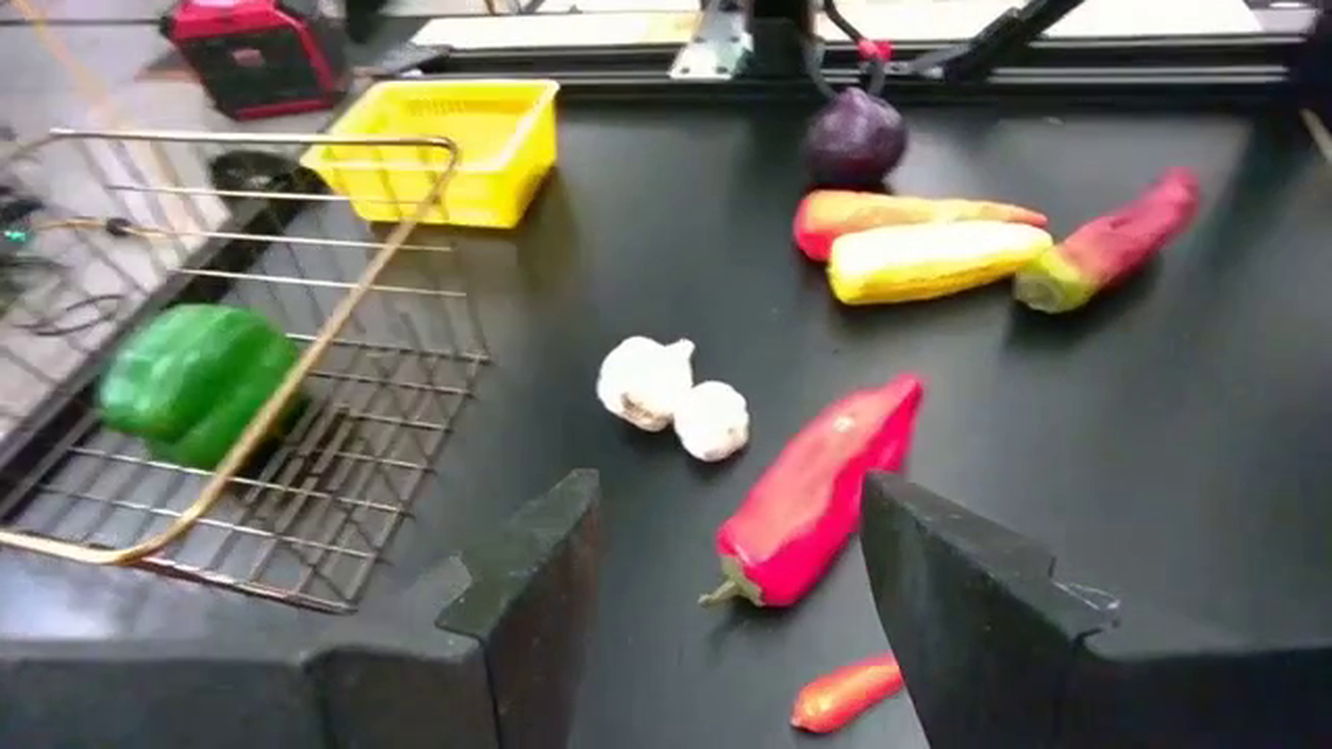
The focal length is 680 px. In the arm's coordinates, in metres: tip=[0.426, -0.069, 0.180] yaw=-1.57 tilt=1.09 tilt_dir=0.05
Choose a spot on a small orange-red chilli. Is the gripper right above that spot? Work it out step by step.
Small orange-red chilli: at (843, 693)
Where the gripper would land: below the image
Gap right in the image ≈ 0.036 m
Gap up in the image ≈ 0.020 m
Image right, in the arm's axes = (cos(yaw), sin(yaw)) = (cos(-1.57), sin(-1.57)) = (0.001, -1.000)
Image up, in the arm's axes = (-sin(yaw), cos(yaw)) = (1.000, 0.001)
Move = gap right · image right + gap up · image up = 0.036 · (0.001, -1.000) + 0.020 · (1.000, 0.001) = (0.020, -0.036) m
Target = tip + move = (0.426, -0.069) + (0.020, -0.036) = (0.446, -0.105) m
Length of the move = √(0.020² + (-0.036)²) = 0.041 m
Lined up (within 0.02 m)? 0.041 ≥ 0.02, so no
